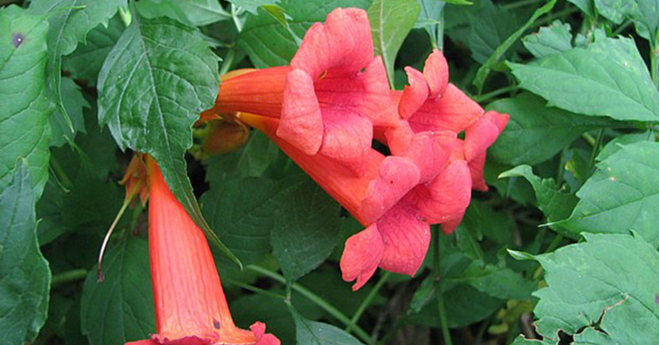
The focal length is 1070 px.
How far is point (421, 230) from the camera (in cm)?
40.2
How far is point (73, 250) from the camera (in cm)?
50.0
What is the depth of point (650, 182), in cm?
38.9
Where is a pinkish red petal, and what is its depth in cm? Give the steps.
Location: (300, 113)
Opposite edges: (296, 69), (305, 153)
Size in pixels = √((305 − 296)² + (153 − 69)²) = 84 px
Real size ≈ 2.9 cm
Depth = focal length × real size / size in pixels = 1070 × 2.9 / 84 = 36.9 cm
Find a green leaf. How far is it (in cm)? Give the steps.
Location: (159, 98)
Opposite edges: (143, 19), (237, 262)
Size in pixels = √((237 − 143)² + (262 − 19)²) = 261 px
Real size ≈ 9.2 cm
Depth = focal length × real size / size in pixels = 1070 × 9.2 / 261 = 37.7 cm
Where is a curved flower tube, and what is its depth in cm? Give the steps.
Location: (322, 91)
Opposite edges: (213, 109), (386, 76)
Size in pixels = √((386 − 213)² + (109 − 76)²) = 176 px
Real size ≈ 6.3 cm
Depth = focal length × real size / size in pixels = 1070 × 6.3 / 176 = 38.3 cm
